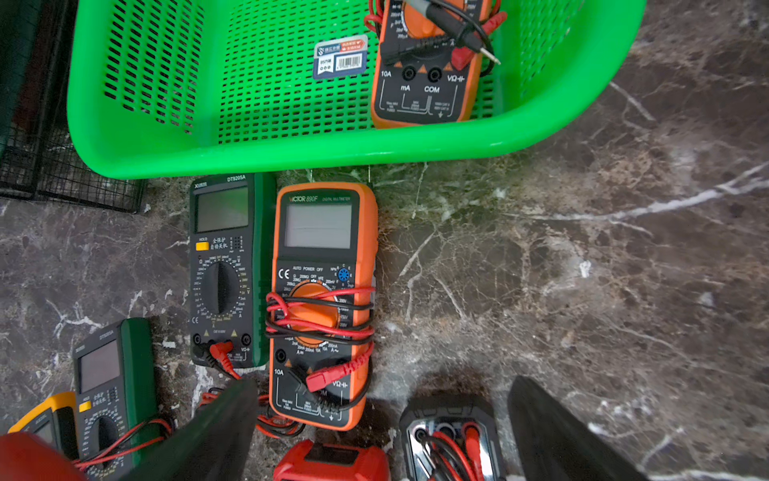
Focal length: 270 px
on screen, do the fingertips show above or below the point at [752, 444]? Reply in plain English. The fingertips appear above the point at [752, 444] in the image.
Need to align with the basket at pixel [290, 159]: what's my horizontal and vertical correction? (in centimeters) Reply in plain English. The move is 5.2 cm to the left and 5.8 cm up.
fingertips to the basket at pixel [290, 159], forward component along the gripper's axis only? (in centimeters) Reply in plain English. The basket at pixel [290, 159] is 9.2 cm ahead.
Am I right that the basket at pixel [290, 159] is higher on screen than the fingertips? Yes.
